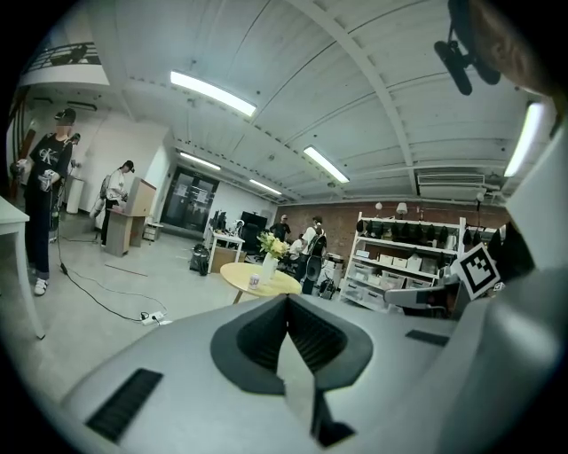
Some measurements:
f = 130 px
* **the spot at (x=399, y=190) depth from viewpoint:** 2.73 metres.
* **depth of the spot at (x=342, y=296):** 2.70 metres.
* **closer to viewer the spot at (x=215, y=136) vs the spot at (x=277, y=201):** The spot at (x=215, y=136).
* **the spot at (x=293, y=238) camera range:** 5.32 metres.
* **the spot at (x=405, y=242) camera depth:** 1.97 metres.
